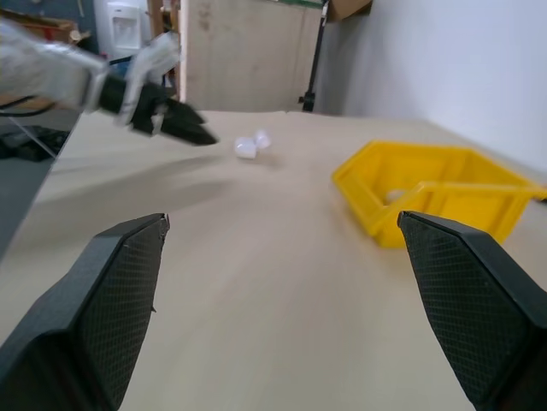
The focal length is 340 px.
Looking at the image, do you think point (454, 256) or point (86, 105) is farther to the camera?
point (86, 105)

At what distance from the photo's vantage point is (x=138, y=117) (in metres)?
0.40

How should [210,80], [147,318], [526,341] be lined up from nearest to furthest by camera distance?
[526,341] < [147,318] < [210,80]

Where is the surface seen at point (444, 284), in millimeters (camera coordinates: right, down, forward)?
(42, 19, 78)

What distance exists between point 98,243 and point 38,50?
375mm

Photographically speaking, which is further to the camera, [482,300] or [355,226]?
[355,226]

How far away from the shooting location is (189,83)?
3.228 ft

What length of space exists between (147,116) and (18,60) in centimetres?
13.1

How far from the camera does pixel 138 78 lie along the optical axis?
38.0cm

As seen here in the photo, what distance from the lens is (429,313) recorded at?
0.276ft

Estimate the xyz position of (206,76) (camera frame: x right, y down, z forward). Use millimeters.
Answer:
(-179, -372, 988)

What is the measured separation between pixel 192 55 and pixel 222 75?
10.2 cm

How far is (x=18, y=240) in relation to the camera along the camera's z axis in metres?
0.30

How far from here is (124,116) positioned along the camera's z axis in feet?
1.27

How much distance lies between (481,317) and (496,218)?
0.36 metres

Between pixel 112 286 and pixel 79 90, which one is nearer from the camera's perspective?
pixel 112 286

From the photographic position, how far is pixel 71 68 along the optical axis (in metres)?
0.36

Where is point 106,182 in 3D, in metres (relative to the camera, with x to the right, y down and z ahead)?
(-0.189, -0.024, 0.393)

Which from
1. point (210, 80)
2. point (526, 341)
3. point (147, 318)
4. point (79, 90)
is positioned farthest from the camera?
point (210, 80)

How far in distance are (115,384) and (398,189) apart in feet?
1.45

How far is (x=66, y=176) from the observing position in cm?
39.4

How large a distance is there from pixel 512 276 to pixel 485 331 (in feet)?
0.04

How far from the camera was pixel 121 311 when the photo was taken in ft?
0.23
